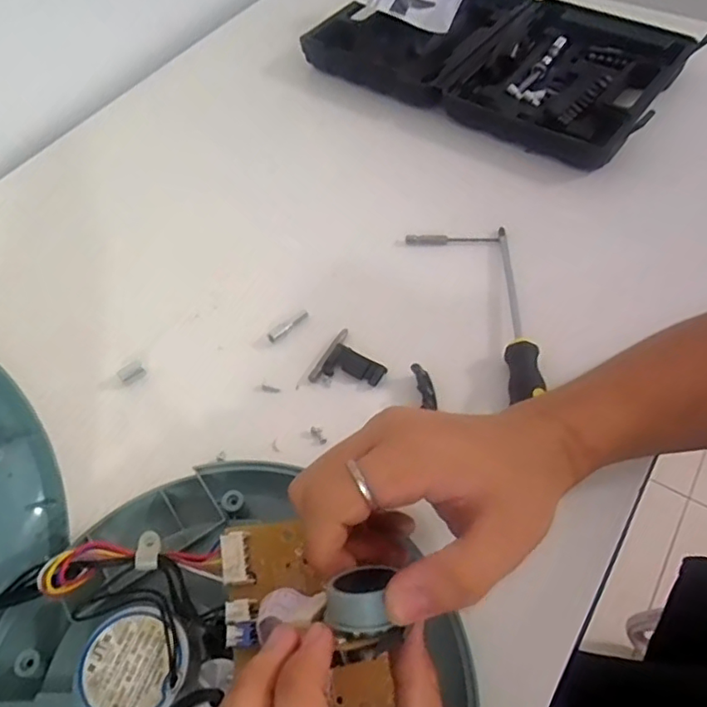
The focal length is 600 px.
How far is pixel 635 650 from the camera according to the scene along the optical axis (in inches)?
35.50

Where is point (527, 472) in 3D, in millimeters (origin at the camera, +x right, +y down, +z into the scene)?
(76, 52, 258)

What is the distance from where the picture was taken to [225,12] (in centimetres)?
103.2

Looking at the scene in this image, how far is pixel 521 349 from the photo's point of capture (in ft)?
1.301

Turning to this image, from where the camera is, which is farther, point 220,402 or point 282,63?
point 282,63

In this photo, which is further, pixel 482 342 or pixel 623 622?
pixel 623 622

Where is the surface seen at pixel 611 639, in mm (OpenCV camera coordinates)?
(408, 453, 936)

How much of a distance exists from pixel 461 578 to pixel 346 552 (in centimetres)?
5.8

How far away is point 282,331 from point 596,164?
30.4cm

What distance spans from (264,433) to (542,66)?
1.433 ft

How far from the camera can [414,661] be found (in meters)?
0.234

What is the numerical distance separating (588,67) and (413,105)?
165mm

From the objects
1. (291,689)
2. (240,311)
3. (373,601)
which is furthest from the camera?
(240,311)

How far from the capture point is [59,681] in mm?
288

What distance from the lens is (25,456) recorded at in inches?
12.93

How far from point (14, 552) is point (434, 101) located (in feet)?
1.593

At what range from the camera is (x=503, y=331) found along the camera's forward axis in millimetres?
417

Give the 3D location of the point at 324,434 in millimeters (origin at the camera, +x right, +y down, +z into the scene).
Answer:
(-19, 53, 388)

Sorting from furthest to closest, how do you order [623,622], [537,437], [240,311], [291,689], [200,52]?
1. [623,622]
2. [200,52]
3. [240,311]
4. [537,437]
5. [291,689]

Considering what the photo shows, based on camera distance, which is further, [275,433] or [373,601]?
[275,433]

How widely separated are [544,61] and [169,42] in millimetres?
783

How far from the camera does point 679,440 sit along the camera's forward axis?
1.093 feet

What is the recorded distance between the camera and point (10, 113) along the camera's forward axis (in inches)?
44.05
